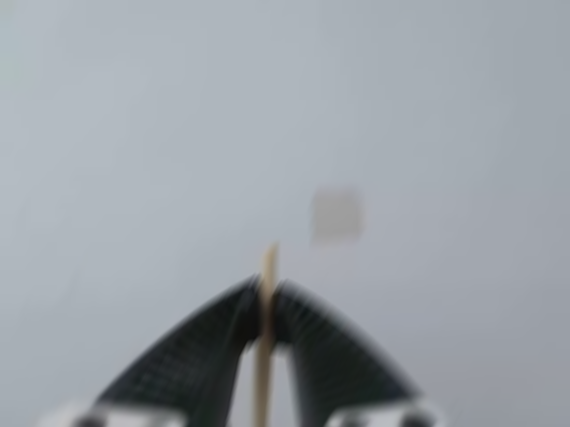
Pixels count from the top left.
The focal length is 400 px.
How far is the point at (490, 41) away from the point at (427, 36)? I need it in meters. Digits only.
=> 0.067
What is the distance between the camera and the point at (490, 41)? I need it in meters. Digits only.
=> 0.435
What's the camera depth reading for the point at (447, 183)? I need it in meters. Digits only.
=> 0.440
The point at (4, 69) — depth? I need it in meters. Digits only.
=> 0.482
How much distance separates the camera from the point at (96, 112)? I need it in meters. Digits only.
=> 0.472
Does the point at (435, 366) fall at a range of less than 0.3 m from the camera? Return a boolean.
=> False
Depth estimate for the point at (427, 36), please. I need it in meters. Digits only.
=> 0.444
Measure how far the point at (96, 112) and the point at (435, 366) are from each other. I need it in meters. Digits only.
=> 0.479
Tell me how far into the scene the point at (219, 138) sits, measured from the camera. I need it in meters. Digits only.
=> 0.461
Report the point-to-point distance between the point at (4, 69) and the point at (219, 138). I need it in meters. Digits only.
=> 0.278
